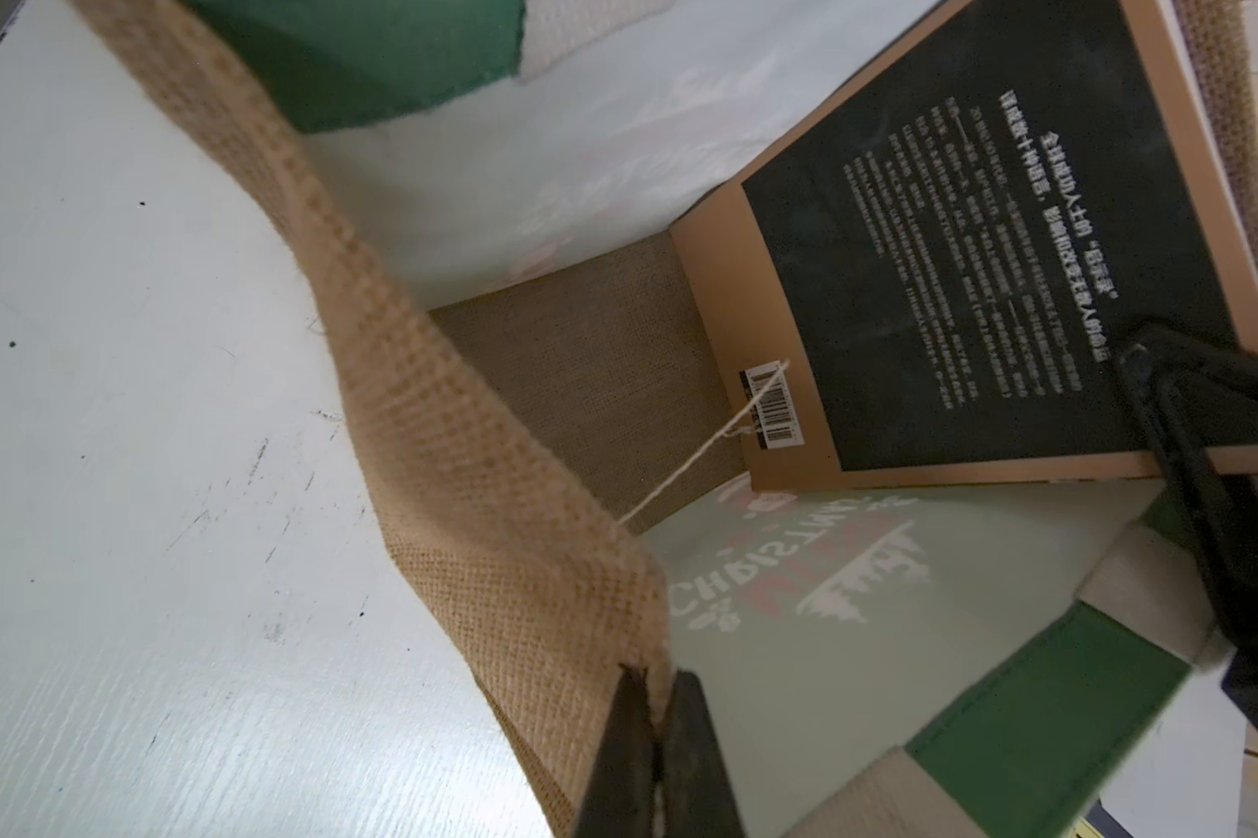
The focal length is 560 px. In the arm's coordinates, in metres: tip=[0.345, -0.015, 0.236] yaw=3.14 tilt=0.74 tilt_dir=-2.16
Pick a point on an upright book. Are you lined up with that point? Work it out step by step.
Upright book: at (988, 238)
Spot straight below the gripper: (470, 544)
Offset right in the picture ≈ 0.139 m
Offset up in the picture ≈ 0.109 m
Picture right, in the arm's axes = (cos(yaw), sin(yaw)) = (cos(3.14), sin(3.14)) = (-1.000, 0.002)
Picture up, in the arm's axes = (-sin(yaw), cos(yaw)) = (-0.002, -1.000)
Move = offset right × picture right + offset up × picture up = 0.139 × (-1.000, 0.002) + 0.109 × (-0.002, -1.000) = (-0.139, -0.109) m
Goal = tip + move = (0.345, -0.015) + (-0.139, -0.109) = (0.206, -0.124) m
Length of the move = √((-0.139)² + (-0.109)²) = 0.177 m
Lined up (within 0.02 m)? 0.177 ≥ 0.02, so no
